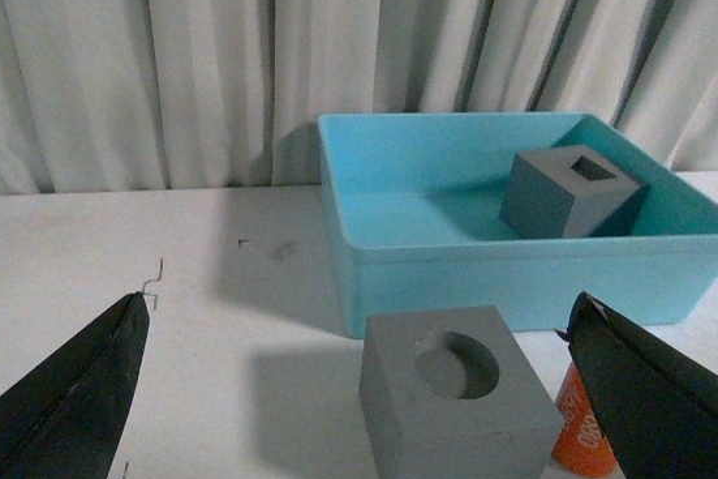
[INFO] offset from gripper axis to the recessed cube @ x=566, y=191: right: 9.4 inches and down: 6.8 inches
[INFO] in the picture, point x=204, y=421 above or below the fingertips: below
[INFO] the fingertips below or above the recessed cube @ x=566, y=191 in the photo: below
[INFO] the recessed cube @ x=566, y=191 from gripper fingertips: 17.6 inches
